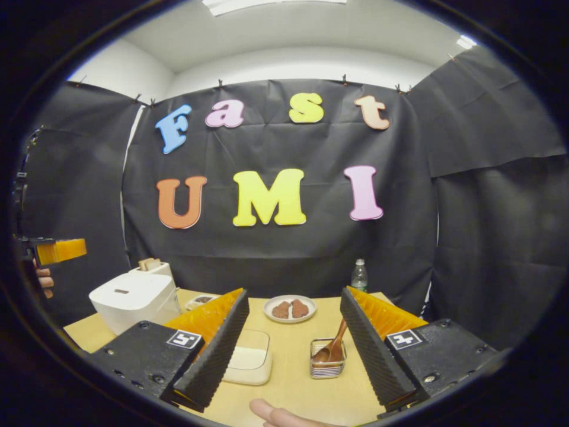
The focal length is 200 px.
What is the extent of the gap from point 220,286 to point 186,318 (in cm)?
95.5

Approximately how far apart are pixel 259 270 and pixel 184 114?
1.185m

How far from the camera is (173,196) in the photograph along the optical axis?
946 mm

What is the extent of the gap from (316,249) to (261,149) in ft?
2.151

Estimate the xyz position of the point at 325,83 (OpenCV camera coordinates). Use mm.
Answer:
(258, -986, 973)

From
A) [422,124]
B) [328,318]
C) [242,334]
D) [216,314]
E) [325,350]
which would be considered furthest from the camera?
[422,124]

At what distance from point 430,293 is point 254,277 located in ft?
3.547

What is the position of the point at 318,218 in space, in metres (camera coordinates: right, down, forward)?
(0.171, 0.029, 0.948)

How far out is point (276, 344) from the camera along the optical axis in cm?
43.6

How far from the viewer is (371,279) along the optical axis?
0.904m

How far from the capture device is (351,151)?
0.954m

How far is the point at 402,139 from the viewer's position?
921mm

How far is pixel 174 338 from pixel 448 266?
1203mm

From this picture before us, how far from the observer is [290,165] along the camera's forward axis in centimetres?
97.0

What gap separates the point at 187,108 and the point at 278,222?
105.0 centimetres

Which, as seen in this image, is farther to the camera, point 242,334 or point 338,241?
point 338,241

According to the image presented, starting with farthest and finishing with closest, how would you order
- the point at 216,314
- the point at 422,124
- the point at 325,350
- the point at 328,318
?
the point at 422,124 → the point at 328,318 → the point at 325,350 → the point at 216,314

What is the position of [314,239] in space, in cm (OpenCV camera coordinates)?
(14.8, 14.9, 93.2)

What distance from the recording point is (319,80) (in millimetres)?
972

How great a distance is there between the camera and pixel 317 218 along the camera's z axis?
0.948m

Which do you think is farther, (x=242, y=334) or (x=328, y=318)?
(x=328, y=318)

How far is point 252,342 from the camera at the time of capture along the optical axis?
44.5 centimetres

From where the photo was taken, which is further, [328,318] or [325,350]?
[328,318]
